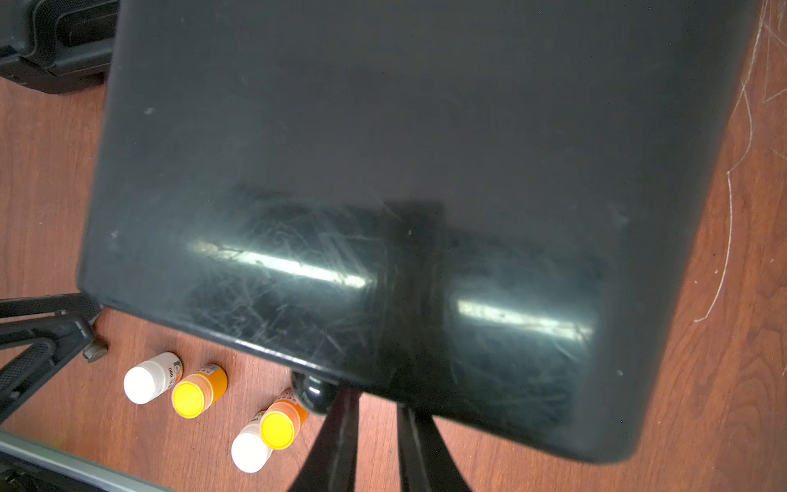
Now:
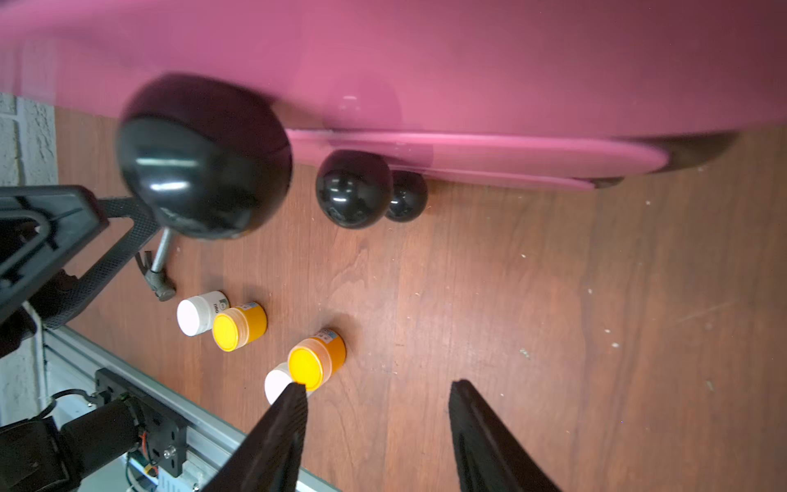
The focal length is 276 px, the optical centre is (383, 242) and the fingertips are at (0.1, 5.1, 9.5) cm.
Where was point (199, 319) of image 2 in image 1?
[154, 386]
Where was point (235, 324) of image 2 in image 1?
[201, 391]
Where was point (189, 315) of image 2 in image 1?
[142, 383]
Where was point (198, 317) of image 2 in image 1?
[153, 385]
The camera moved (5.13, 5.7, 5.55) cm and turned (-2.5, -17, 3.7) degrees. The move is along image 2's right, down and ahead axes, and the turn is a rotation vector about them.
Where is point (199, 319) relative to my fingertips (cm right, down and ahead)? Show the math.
Same point in image 1: (154, 386)
Lens distortion: small
Without the rotation = (154, 386) rotated by (2.5, 17, -3.7) degrees = (278, 359)
Shift in x = 278 - 199 = 79 px
Pixels from centre = 278 - 383 = -105 px
Depth = (focal length * move right - pixels from centre * move ahead) / shift = (276 * 5.13 - (-105) * 5.55) / 79 = (1415.88 - (-582.75)) / 79 = 1998.63 / 79 = 25.3 cm
Right of the camera ~ -16.9 cm
Down from the camera ~ 6.5 cm
Offset = (right, down, depth) - fingertips = (-16.9, 6.5, 25.3) - (0.1, 5.1, 9.5) = (-17.0, 1.4, 15.8) cm
Between the fingers? no
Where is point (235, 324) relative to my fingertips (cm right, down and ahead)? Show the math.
Same point in image 1: (201, 391)
Lens distortion: small
Without the rotation = (201, 391) rotated by (2.5, 17, -3.7) degrees = (312, 366)
Shift in x = 312 - 235 = 77 px
Pixels from centre = 312 - 383 = -71 px
Depth = (focal length * move right - pixels from centre * move ahead) / shift = (276 * 5.13 - (-71) * 5.55) / 77 = (1415.88 - (-394.05)) / 77 = 1809.93 / 77 = 23.5 cm
Right of the camera ~ -12.6 cm
Down from the camera ~ 6.5 cm
Offset = (right, down, depth) - fingertips = (-12.6, 6.5, 23.5) - (0.1, 5.1, 9.5) = (-12.7, 1.4, 14.0) cm
Between the fingers? no
